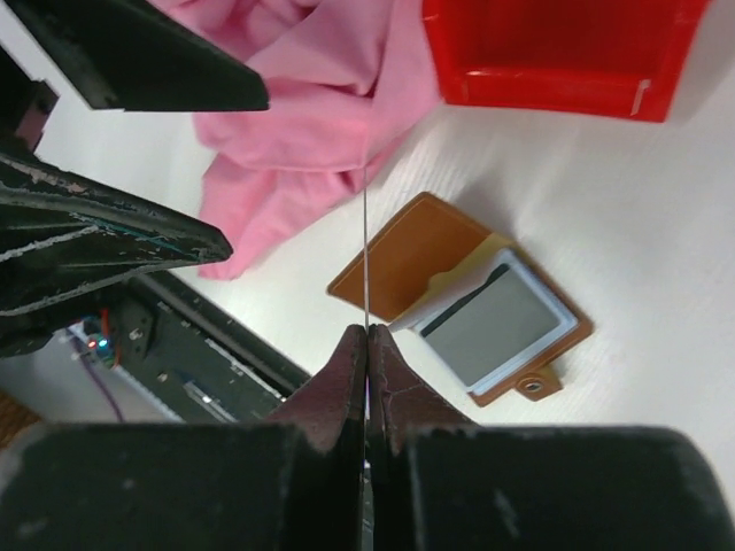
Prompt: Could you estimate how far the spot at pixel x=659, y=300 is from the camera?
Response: 29.6 centimeters

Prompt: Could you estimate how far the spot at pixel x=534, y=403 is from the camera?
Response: 35.0 centimeters

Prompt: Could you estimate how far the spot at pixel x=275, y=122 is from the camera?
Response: 36.9 centimeters

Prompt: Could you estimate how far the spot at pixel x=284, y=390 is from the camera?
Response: 46.5 centimeters

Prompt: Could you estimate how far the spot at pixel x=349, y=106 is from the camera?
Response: 31.3 centimeters

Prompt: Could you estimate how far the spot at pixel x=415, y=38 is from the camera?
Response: 27.5 centimeters

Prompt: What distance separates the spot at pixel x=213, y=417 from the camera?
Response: 51.3 centimeters

